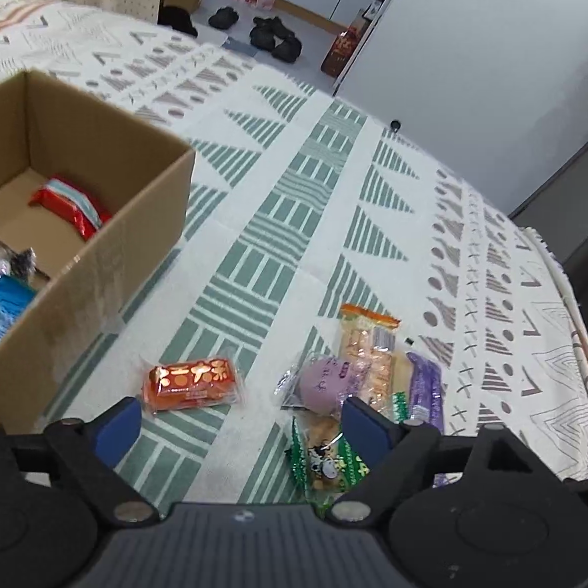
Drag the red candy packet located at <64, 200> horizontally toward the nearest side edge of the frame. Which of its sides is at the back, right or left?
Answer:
right
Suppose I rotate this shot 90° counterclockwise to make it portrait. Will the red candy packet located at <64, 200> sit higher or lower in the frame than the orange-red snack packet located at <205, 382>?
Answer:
lower
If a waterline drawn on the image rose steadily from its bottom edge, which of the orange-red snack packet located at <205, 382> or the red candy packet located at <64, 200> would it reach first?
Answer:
the orange-red snack packet
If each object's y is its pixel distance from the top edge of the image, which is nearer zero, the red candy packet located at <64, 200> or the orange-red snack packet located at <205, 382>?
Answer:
the red candy packet
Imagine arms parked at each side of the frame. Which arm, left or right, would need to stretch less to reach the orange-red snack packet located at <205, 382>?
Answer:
left
